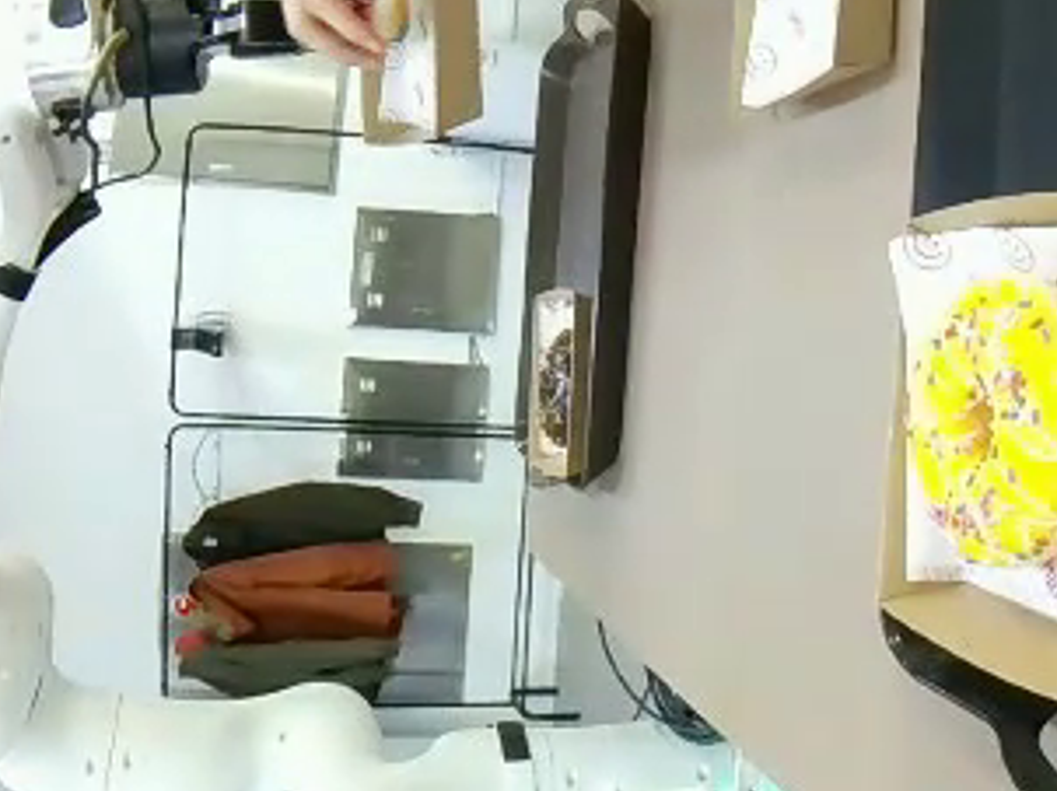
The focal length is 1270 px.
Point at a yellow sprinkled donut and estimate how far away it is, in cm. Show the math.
Pixel: (1013, 372)
Edges: (1008, 281), (1008, 561)
Span in pixels = 561 - 281 = 280 px
Actual span ≈ 8.8 cm
Distance = focal length * actual span / span in pixels = 1270 * 8.8 / 280 = 39.9 cm
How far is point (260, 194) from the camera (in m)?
4.098
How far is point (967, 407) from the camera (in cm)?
40.0
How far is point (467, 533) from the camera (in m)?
4.399
